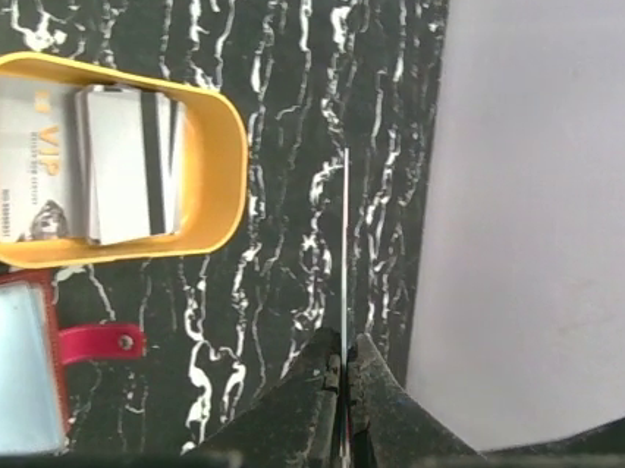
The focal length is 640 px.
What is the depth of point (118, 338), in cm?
37.7
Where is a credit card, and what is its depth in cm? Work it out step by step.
Pixel: (33, 103)
Endpoints: (35, 80), (42, 238)
Apparent size = sqrt((42 - 35)^2 + (238 - 80)^2) = 158 px
True size: about 8.4 cm
Depth = focal length * true size / apparent size = 640 * 8.4 / 158 = 34.0 cm
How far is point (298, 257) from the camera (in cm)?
57.2
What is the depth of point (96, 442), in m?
0.403
